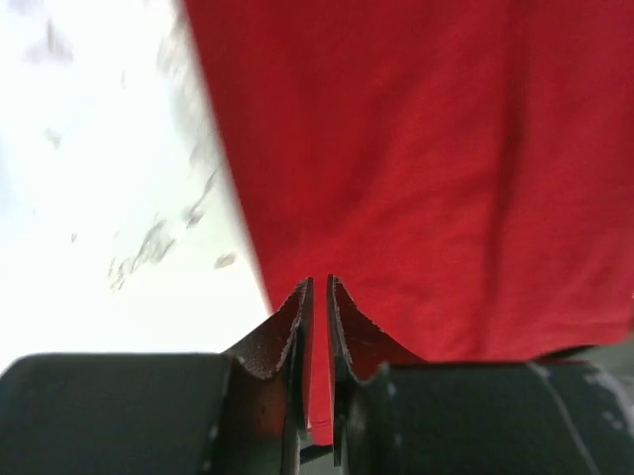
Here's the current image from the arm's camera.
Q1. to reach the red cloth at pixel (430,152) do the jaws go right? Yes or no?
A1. yes

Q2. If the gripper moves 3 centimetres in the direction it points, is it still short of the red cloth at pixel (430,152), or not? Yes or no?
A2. yes

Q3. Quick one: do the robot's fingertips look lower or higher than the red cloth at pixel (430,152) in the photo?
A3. lower

